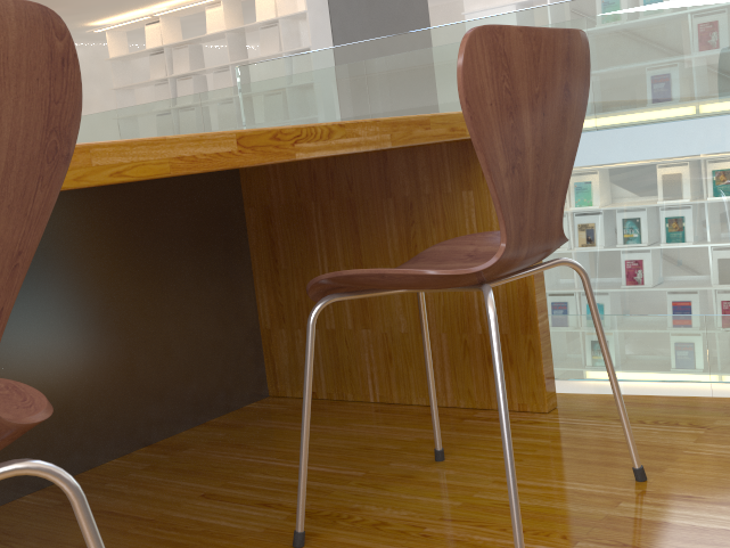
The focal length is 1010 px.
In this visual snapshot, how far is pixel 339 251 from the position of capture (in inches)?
88.6

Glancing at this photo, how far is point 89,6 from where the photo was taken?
9.92 meters

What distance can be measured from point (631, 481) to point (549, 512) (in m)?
0.17

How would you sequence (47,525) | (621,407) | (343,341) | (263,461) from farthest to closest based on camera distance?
(343,341) → (263,461) → (47,525) → (621,407)

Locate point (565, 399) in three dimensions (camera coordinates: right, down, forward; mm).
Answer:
(413, 259, 2123)

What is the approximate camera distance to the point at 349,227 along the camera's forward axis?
7.30 ft

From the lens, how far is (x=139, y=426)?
6.89 ft

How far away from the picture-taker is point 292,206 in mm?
2307

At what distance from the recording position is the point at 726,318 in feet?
6.43

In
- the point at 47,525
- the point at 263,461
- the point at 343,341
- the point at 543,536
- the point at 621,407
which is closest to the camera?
the point at 543,536

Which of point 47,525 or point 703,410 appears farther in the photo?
point 703,410

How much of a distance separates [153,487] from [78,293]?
1.38 ft

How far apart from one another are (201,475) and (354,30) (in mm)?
8721

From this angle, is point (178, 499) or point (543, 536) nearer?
point (543, 536)

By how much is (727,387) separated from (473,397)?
519 cm

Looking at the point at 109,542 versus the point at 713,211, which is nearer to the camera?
the point at 109,542

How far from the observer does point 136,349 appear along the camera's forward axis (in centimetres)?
210

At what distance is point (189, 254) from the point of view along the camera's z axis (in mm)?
2237

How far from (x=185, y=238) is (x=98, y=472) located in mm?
551

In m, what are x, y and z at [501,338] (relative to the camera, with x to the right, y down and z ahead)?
(0.27, 0.13, 2.06)

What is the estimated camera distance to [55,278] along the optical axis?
193 cm

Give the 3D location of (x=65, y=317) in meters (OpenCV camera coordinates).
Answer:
(-0.59, 0.09, 1.95)

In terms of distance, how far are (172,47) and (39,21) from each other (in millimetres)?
10461
